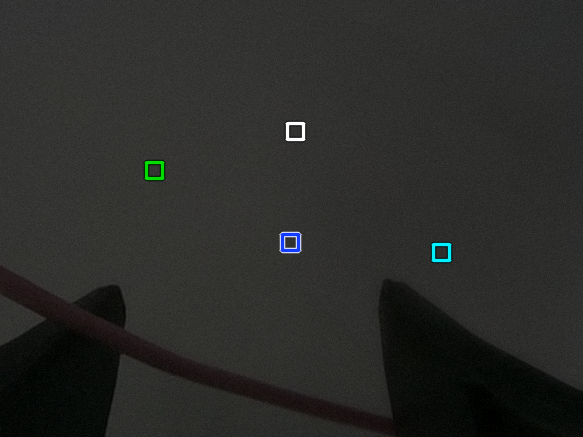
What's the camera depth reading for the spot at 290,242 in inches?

10.1 inches

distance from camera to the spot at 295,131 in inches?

10.6 inches

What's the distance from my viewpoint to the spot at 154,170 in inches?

11.4 inches

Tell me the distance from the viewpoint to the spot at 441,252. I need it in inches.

9.1 inches

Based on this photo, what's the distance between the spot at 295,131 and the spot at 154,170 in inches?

2.7 inches

